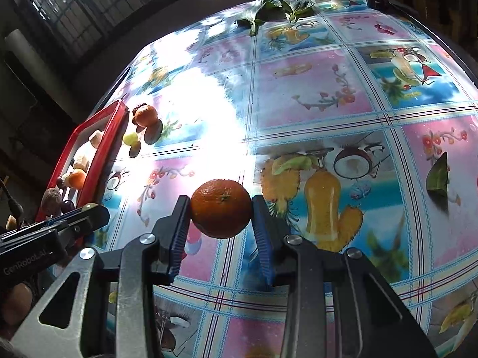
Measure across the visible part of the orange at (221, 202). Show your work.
True span: about 3.5 cm
Endpoints: (221, 179), (221, 238)
Span in the image = 238 - 179 = 59 px
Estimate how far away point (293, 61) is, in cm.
25.3
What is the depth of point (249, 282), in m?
0.12
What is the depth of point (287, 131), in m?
0.19
